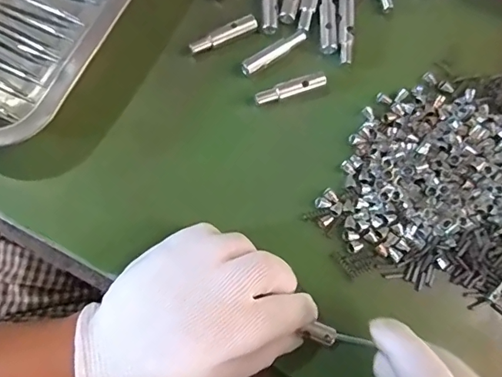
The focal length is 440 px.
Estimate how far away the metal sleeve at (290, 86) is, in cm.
31.2
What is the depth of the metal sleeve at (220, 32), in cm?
31.9
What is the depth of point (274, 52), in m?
0.31
